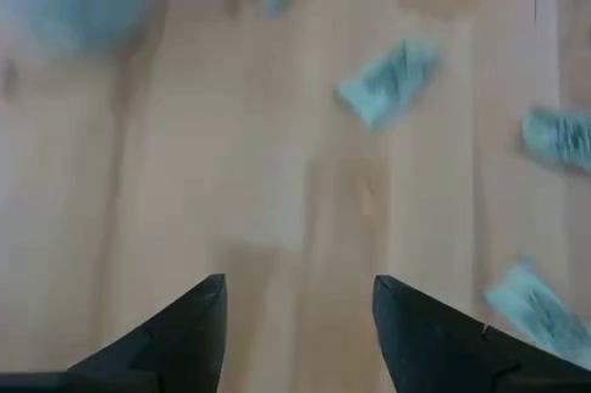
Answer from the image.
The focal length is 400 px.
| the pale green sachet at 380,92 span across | 31 millimetres |
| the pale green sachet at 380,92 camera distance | 208 millimetres |
